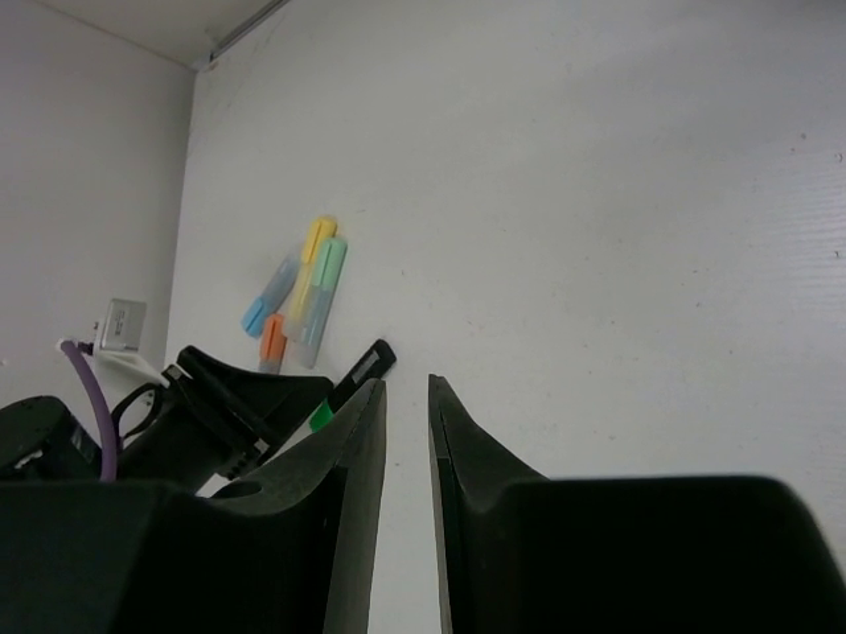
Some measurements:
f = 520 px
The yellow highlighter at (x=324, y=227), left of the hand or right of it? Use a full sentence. From the hand's current position, the yellow highlighter at (x=324, y=227) is to the left.
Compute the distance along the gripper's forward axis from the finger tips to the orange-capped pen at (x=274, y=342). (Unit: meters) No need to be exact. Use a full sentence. Projected onto the approach axis, the distance from the fingertips to the orange-capped pen at (x=274, y=342) comes to 0.23 meters.
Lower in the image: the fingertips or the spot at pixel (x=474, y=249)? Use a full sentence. In the image, the fingertips appear lower than the spot at pixel (x=474, y=249).
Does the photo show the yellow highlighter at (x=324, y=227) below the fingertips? No.
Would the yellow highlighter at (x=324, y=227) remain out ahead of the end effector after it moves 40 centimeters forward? No.
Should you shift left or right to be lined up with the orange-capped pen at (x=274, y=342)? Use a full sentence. In this image, the orange-capped pen at (x=274, y=342) sits on the gripper's left.
